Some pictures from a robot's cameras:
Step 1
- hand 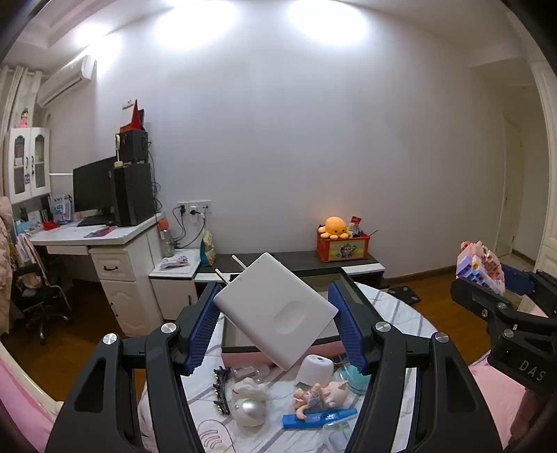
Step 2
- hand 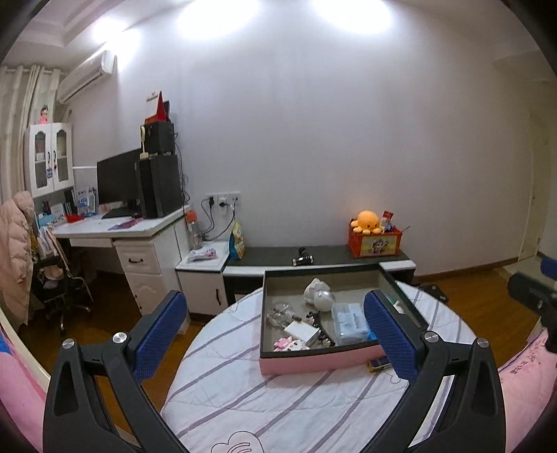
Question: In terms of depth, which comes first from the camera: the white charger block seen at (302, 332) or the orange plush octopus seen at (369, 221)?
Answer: The white charger block

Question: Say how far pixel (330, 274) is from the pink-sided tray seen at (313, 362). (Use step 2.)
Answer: About 9.5 in

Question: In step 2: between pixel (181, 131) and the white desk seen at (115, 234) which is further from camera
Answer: Pixel (181, 131)

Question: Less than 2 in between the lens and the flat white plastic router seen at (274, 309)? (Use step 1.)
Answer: No

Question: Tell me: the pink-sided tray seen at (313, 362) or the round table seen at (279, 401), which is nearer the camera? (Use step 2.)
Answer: The round table

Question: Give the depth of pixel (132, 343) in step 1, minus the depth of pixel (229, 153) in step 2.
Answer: -49.9 in

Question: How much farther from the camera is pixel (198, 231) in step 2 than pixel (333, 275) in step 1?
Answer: 35.1 in

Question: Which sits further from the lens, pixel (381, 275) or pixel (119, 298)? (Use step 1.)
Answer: Pixel (381, 275)

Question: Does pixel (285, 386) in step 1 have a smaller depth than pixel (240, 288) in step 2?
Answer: Yes

